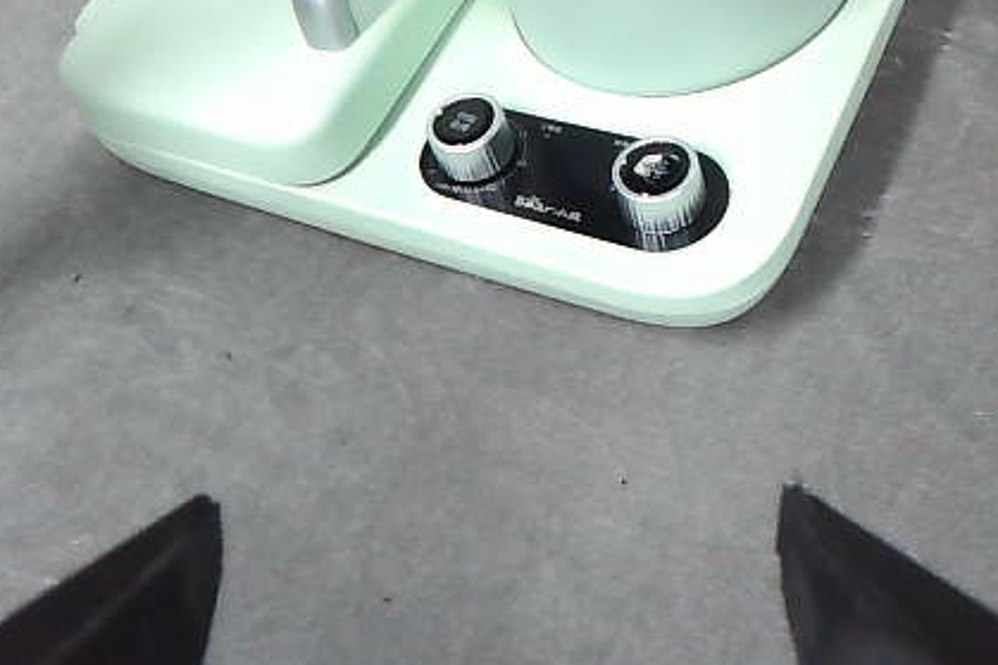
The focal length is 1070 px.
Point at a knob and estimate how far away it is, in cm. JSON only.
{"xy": [470, 137], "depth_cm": 43.5}
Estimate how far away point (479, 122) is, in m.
0.437
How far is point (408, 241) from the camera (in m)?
0.456
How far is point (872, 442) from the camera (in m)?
0.398
